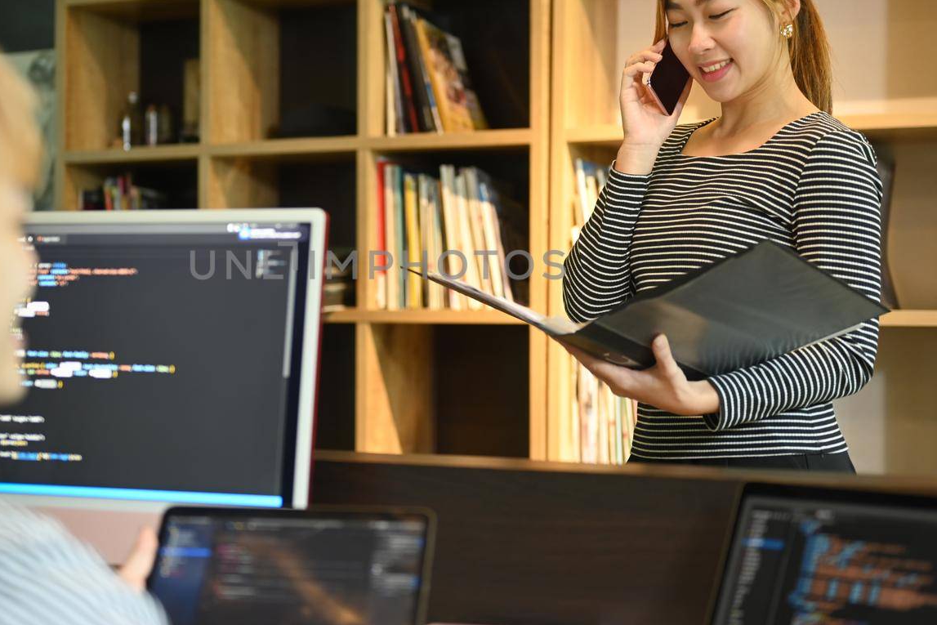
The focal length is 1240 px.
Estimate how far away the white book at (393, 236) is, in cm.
300.2
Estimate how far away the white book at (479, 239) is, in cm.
294.9
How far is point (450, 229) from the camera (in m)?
2.963
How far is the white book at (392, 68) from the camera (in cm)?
299.8
